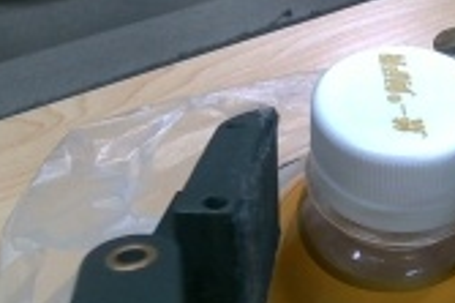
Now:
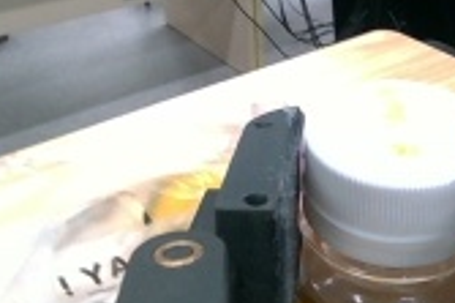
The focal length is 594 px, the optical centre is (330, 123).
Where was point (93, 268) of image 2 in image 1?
hidden
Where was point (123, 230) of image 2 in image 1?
hidden
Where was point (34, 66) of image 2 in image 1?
out of view
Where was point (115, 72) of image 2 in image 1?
out of view
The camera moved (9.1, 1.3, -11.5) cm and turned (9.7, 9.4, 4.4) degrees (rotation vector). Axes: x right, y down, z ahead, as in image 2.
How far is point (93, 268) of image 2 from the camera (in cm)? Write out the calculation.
In image 1: hidden, so can't triangulate
Estimated depth ≈ 33.5 cm
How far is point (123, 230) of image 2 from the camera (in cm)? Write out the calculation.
In image 1: hidden, so can't triangulate
Estimated depth ≈ 35.4 cm
